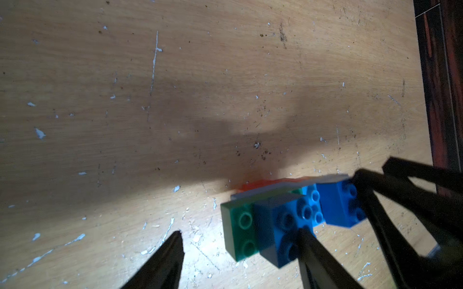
Question: How much approach distance remains between the fingertips and the blue building block @ (343, 212), in centimetres? A rough figure will do. Spell it out.
Answer: Two centimetres

Question: Lateral shift needed to align the end effector with the blue building block @ (343, 212), in centimetres? A rough figure will do. Spell it out.
Answer: Eight centimetres right

